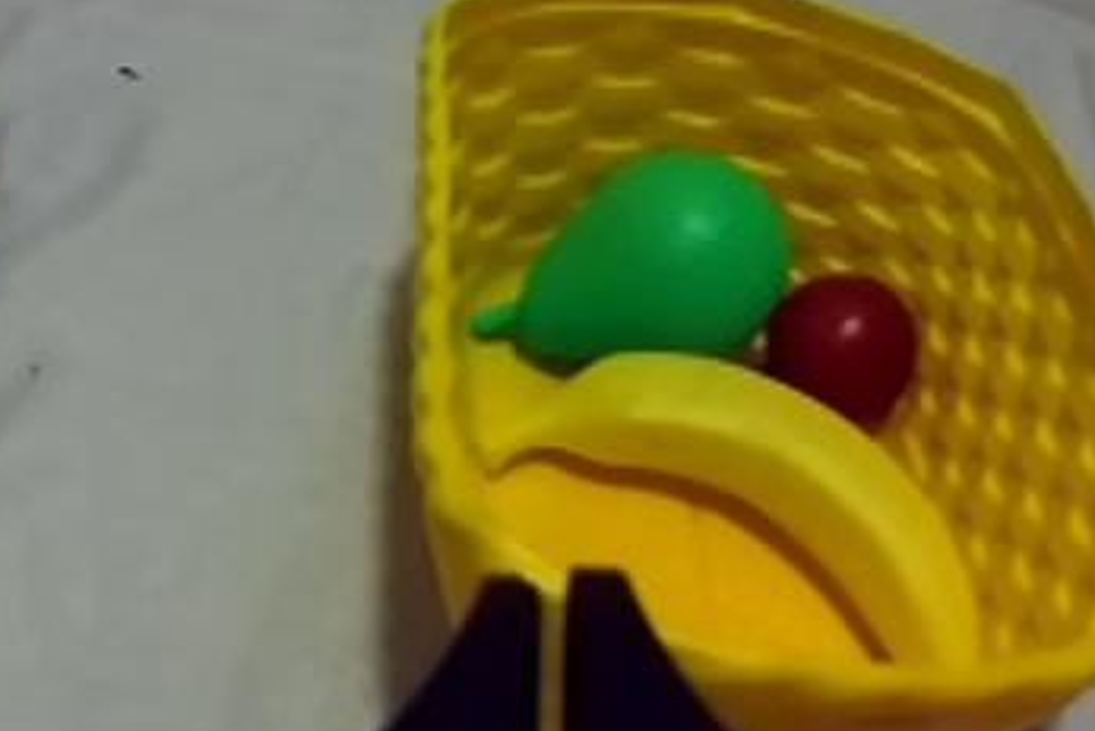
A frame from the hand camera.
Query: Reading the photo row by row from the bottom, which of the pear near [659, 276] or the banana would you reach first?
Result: The banana
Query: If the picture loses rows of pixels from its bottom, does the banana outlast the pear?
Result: No
